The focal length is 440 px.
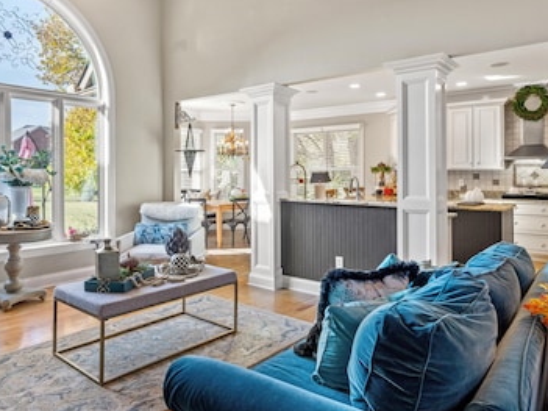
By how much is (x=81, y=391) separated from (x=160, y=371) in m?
0.47

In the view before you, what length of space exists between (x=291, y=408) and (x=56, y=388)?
2033mm

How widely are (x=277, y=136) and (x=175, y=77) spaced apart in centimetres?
185

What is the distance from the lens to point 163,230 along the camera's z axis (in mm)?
5232

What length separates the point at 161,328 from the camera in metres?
3.58

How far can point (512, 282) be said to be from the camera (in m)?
1.83

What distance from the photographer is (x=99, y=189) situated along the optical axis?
5405 mm

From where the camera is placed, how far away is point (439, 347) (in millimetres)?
1128

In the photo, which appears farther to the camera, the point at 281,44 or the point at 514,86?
the point at 514,86

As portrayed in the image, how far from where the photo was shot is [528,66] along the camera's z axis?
4.85 meters

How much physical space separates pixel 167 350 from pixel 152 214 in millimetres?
2565

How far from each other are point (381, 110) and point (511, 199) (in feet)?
8.71

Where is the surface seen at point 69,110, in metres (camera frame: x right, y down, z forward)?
(-2.42, -1.13, 5.05)

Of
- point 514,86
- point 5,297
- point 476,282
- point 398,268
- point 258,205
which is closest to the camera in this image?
point 476,282

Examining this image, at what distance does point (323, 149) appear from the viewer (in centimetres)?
899

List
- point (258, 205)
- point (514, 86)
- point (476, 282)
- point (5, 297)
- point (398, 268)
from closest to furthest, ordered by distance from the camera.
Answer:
1. point (476, 282)
2. point (398, 268)
3. point (5, 297)
4. point (258, 205)
5. point (514, 86)

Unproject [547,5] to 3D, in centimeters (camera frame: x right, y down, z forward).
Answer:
(204, -151, 330)

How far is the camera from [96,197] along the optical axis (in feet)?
17.6

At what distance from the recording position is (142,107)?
18.5 feet

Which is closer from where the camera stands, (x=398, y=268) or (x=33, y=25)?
(x=398, y=268)

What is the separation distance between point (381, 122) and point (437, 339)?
7.43m

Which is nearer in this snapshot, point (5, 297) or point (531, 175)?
point (5, 297)

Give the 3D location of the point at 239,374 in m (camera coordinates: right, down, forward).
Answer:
(-0.11, 0.51, 1.38)
